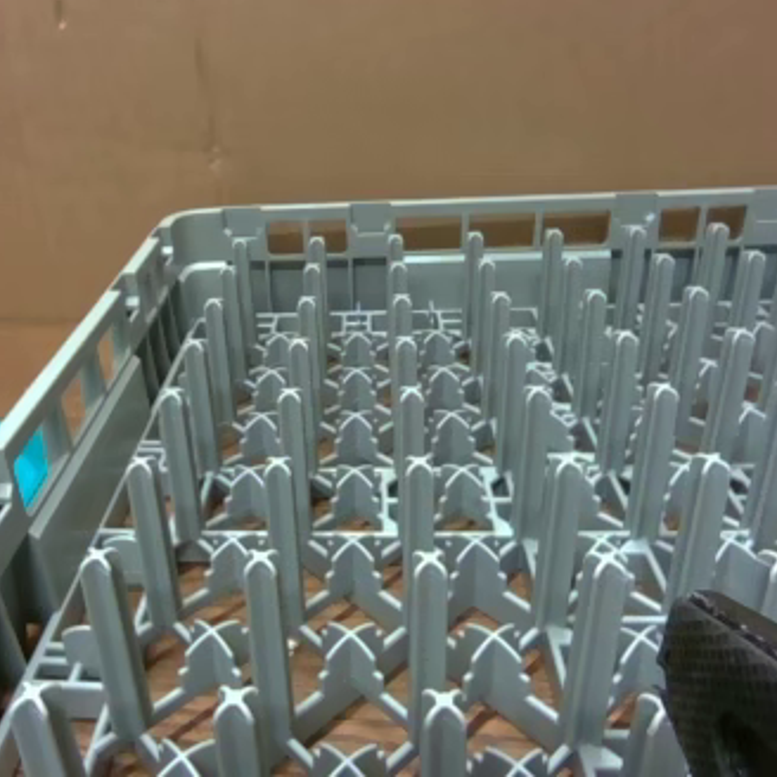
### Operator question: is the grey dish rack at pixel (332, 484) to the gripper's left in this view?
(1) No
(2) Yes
1

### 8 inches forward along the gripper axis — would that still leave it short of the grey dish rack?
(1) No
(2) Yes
2

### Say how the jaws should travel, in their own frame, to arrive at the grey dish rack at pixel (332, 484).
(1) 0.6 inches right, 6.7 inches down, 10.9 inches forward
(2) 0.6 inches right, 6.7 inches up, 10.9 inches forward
1

